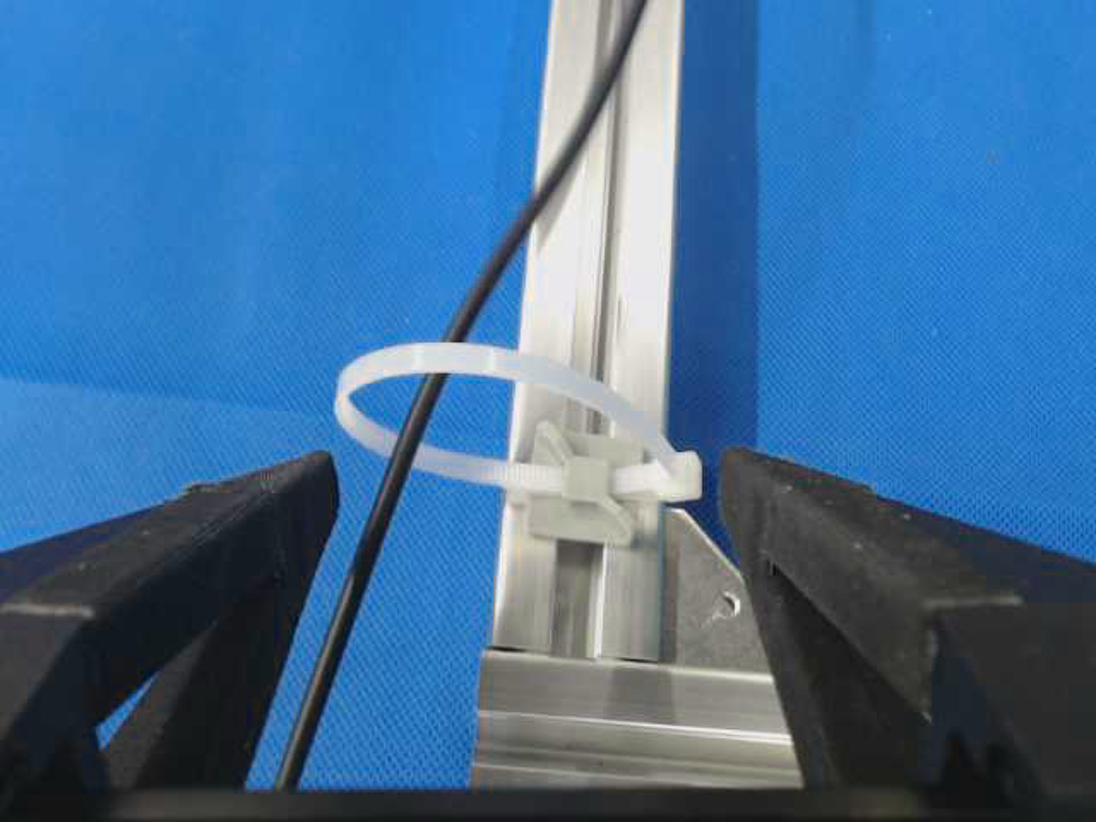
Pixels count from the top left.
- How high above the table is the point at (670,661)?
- 2.5 centimetres
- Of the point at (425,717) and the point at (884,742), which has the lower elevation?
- The point at (425,717)
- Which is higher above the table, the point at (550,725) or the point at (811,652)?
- The point at (811,652)
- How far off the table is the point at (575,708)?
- 2.7 centimetres
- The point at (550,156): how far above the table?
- 2.5 centimetres
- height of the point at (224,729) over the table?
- 11.1 centimetres
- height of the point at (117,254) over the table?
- 0.0 centimetres
